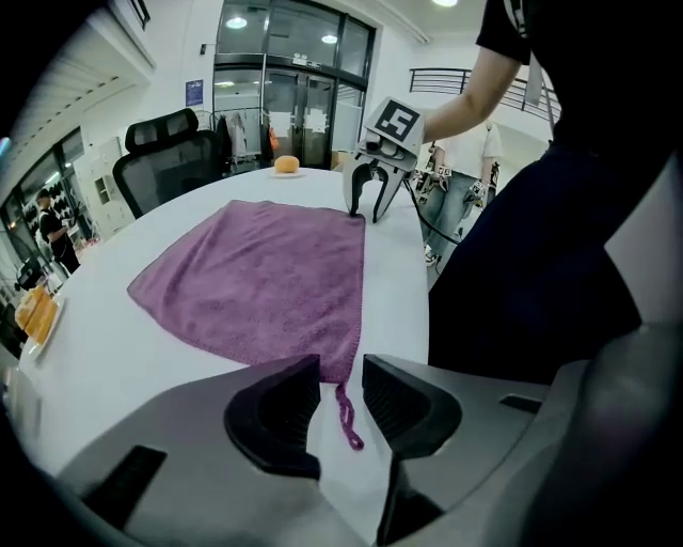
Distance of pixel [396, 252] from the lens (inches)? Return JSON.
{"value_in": 8.8}
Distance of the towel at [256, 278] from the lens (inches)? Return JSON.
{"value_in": 6.2}
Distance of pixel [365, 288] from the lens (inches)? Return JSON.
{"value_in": 6.6}
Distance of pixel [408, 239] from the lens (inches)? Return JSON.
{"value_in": 10.1}
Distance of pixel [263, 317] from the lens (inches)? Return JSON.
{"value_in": 5.0}
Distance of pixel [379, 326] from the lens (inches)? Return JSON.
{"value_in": 5.4}
